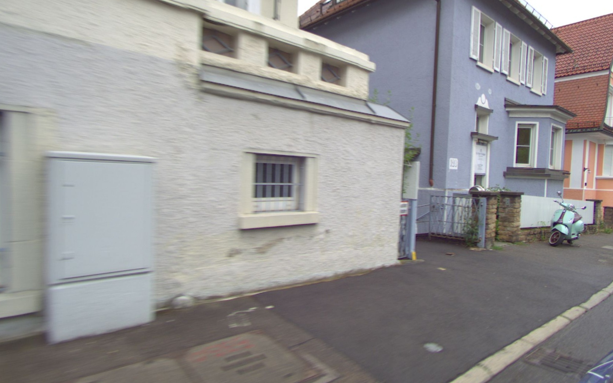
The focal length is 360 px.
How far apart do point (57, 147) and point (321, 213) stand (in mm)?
3057

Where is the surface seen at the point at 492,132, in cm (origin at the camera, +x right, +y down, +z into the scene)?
(646, -196, 1265)

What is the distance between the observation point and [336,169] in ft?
16.7

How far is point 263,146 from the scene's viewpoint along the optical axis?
430cm

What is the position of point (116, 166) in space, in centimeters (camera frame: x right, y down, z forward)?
(-156, -20, 300)

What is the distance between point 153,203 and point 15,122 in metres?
1.17

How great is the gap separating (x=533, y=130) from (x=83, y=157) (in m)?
15.0

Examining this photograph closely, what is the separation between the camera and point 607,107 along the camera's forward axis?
65.0 feet

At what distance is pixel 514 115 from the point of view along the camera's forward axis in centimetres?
1353

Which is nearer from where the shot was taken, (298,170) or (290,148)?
(290,148)

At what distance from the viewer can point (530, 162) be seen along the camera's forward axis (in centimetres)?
1373

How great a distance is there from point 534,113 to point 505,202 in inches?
226

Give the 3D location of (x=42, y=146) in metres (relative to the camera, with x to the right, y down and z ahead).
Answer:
(-2.14, -0.35, 2.95)

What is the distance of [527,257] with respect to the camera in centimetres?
774

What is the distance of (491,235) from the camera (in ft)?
28.0

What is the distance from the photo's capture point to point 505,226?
9.64 metres

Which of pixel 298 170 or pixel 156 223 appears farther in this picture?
pixel 298 170

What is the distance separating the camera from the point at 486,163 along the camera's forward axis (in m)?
12.3

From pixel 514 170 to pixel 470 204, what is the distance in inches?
218

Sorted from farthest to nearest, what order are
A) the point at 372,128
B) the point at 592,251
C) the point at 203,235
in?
1. the point at 592,251
2. the point at 372,128
3. the point at 203,235

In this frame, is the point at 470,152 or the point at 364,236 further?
the point at 470,152

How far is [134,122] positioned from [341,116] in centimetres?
272

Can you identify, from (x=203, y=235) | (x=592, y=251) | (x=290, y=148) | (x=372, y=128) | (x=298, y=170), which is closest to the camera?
(x=203, y=235)
